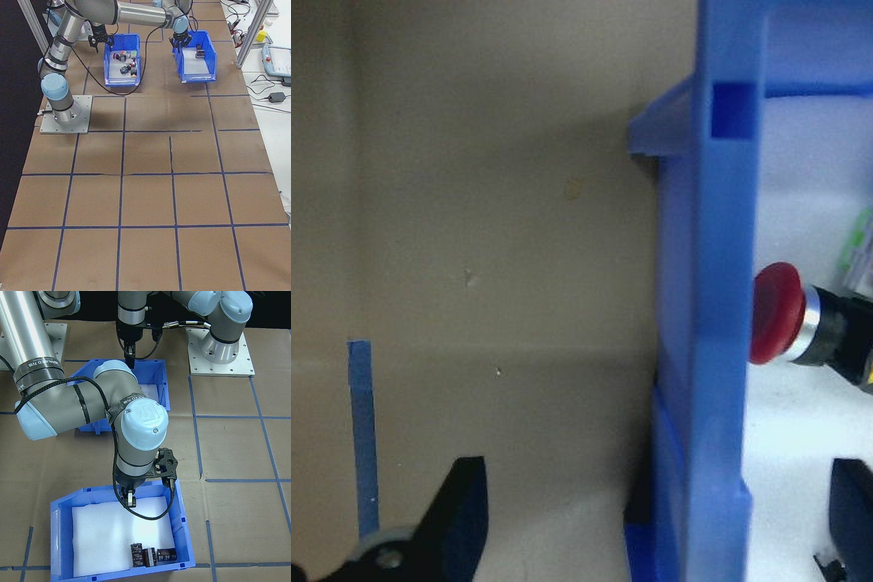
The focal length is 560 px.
how far is point <706, 175> from the red mushroom-cap switch at <815, 333> in real life
Measure in cm. Just the number. 11.4
how far is point <651, 532> from point <595, 547> in real life
Measure in cm. Just the number. 3.1
how far is point <606, 493> from point <861, 439> in real life
Measure in cm. Just the number. 11.6
how far is point <414, 327> from point <776, 451> in real life
Measure in cm. Just the number. 16.7
depth of point <595, 547>
Measure in cm. Just the number. 26.8
please estimate depth for point <414, 327>
Measure in cm. Just the number. 24.6
Is distance camera to the red mushroom-cap switch at <815, 333> smaller than 13 cm? No.
Tell me the distance from the viewpoint to point <651, 532>. Measure in cm. Just the number. 25.4
